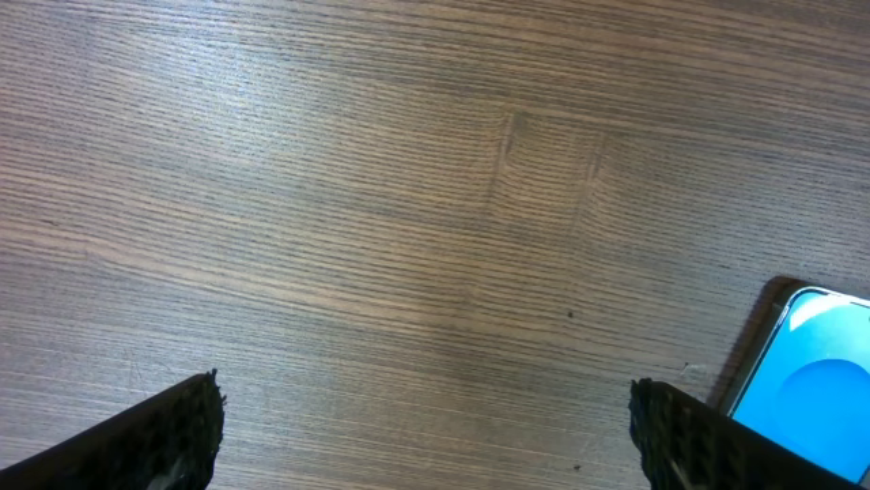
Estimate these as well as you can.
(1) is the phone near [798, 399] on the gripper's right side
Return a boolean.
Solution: True
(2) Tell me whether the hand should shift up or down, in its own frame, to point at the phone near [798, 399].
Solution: Down.
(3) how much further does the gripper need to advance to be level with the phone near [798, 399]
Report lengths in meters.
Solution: Roughly 0.072 m.
